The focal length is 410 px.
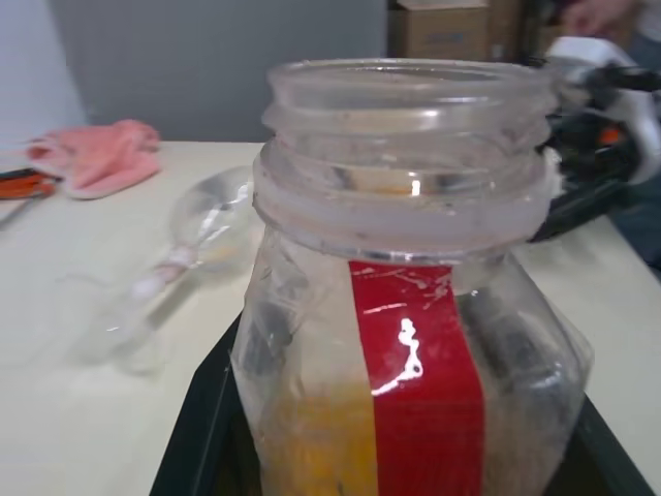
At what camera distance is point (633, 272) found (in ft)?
0.988

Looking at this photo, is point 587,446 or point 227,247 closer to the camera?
point 587,446

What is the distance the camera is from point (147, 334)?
0.274 m

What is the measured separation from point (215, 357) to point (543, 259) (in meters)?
0.310

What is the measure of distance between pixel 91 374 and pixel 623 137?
353mm

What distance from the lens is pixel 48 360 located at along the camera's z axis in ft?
0.838

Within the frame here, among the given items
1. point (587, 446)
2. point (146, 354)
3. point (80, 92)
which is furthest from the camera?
point (80, 92)

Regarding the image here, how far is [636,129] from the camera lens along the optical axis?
242 mm

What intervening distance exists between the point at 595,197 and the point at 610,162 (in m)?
0.024

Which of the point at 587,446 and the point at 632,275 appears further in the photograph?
the point at 632,275

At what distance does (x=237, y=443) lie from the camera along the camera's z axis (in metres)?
0.062

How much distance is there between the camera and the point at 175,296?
0.311m

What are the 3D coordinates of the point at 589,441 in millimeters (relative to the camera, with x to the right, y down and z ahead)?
(38, 28, 60)

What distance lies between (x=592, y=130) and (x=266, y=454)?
284 mm

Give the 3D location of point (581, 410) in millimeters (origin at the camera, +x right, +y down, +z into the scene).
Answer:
(39, 25, 64)

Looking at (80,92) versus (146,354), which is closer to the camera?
(146,354)

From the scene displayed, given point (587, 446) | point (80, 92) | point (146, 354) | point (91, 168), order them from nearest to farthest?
point (587, 446) < point (146, 354) < point (91, 168) < point (80, 92)

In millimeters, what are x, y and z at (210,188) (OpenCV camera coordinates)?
(-99, -51, 335)

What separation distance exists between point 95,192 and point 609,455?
0.556 meters

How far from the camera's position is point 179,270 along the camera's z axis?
0.918 ft

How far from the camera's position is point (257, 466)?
0.207 feet

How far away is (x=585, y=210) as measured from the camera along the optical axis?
26.1 centimetres

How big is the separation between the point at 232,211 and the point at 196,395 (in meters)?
0.278
